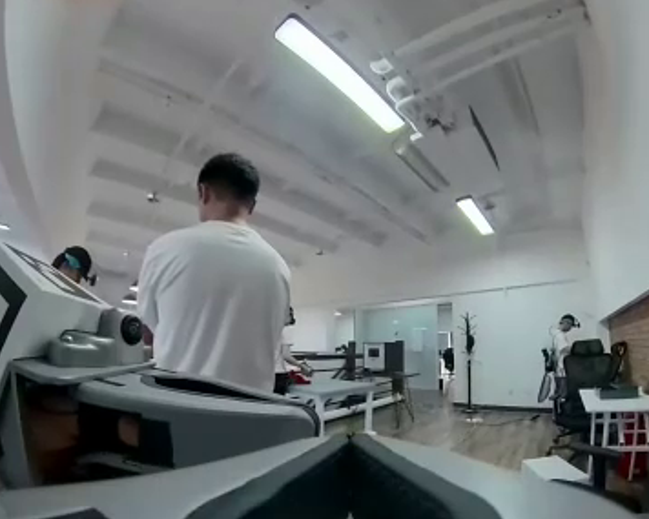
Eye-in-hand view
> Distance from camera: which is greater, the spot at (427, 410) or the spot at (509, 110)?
the spot at (427, 410)
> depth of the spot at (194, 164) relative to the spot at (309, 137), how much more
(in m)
about 0.49 m
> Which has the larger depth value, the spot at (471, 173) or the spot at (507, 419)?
the spot at (507, 419)
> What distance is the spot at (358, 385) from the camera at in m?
about 2.56 m
